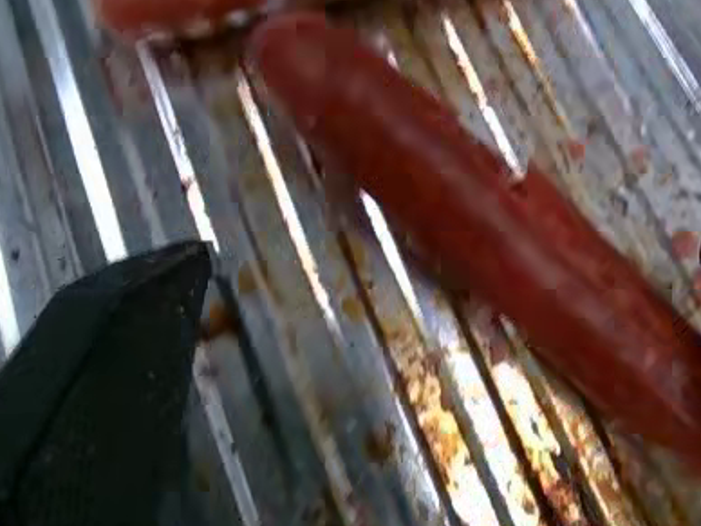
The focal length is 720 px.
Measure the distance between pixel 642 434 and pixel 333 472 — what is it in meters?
0.048

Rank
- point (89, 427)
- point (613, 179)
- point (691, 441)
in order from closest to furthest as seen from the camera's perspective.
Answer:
1. point (89, 427)
2. point (691, 441)
3. point (613, 179)

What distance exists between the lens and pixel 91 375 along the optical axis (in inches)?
2.68

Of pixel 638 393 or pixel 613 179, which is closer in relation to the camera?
pixel 638 393

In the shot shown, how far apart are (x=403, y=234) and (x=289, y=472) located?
0.041 metres

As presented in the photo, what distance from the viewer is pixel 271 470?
11.0 cm

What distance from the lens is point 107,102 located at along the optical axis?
0.127 meters

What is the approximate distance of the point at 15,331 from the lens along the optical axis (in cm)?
10.7

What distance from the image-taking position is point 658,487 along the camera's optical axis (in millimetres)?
109

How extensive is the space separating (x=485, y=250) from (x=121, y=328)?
5.5cm

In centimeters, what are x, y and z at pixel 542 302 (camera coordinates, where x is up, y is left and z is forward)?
(-0.6, -2.9, 10.6)

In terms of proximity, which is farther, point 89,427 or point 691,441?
point 691,441

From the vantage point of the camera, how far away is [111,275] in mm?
84

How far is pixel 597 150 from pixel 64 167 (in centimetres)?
9.4

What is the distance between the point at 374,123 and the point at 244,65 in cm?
3.3

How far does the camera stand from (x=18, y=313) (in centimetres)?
10.8

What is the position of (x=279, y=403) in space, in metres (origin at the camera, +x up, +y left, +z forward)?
(-0.021, 0.011, 0.113)

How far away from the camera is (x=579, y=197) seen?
4.94 inches

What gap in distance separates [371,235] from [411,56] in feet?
0.124

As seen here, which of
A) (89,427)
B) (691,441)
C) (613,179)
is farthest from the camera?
(613,179)

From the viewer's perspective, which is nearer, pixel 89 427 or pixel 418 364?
pixel 89 427

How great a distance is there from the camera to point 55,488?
63mm

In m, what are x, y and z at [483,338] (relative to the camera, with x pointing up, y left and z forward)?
(-0.012, -0.022, 0.117)
